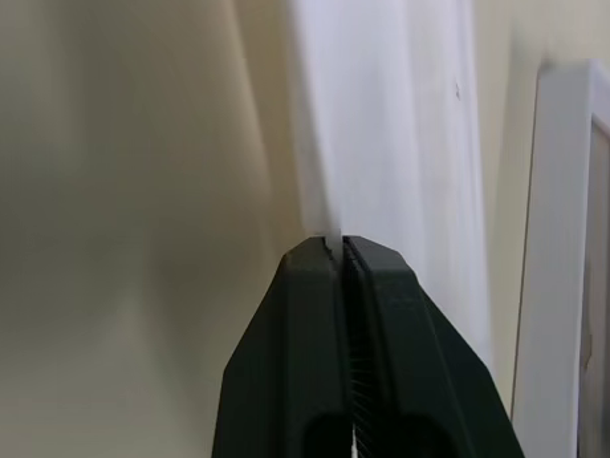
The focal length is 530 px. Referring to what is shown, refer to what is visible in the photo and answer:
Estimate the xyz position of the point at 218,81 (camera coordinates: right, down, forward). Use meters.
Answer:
(-0.019, -0.032, 0.112)

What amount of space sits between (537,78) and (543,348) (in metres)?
0.11

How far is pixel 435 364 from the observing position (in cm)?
6.4

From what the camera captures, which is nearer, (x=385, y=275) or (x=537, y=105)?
(x=385, y=275)

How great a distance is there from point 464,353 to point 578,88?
0.577 feet

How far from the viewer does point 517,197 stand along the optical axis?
200mm

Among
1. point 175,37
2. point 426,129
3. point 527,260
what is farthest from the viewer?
point 527,260

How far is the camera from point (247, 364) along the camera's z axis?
0.216ft

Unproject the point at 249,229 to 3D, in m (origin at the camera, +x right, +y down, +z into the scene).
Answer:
(-0.012, 0.000, 0.111)

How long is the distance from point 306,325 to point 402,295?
0.01m

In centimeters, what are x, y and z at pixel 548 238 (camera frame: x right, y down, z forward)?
(9.0, 0.3, 19.7)

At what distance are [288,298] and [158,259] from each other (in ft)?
0.13

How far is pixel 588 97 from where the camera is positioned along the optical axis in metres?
0.20

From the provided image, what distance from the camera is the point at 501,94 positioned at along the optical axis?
0.19m

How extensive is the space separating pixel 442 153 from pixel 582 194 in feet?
0.25

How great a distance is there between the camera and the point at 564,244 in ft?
0.63

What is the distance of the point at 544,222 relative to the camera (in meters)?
0.20

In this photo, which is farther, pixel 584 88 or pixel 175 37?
pixel 584 88

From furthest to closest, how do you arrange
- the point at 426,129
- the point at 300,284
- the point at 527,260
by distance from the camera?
1. the point at 527,260
2. the point at 426,129
3. the point at 300,284

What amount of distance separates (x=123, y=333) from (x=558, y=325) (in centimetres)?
15.2

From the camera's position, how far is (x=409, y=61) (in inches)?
5.64

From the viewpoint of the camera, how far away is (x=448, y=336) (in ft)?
0.24

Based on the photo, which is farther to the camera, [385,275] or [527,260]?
[527,260]
